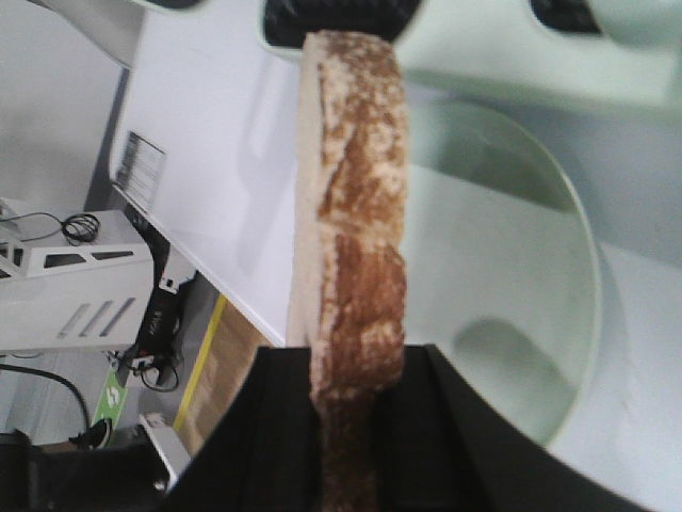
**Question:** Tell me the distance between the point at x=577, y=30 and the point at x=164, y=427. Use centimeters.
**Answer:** 48.1 centimeters

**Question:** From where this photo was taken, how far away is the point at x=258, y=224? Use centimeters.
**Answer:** 39.9 centimeters

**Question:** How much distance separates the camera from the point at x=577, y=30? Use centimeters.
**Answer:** 16.5 centimeters

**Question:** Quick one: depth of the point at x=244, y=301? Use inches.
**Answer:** 15.6 inches

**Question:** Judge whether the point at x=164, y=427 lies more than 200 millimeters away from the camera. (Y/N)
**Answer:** Y

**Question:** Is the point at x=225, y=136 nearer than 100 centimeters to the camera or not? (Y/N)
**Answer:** Y

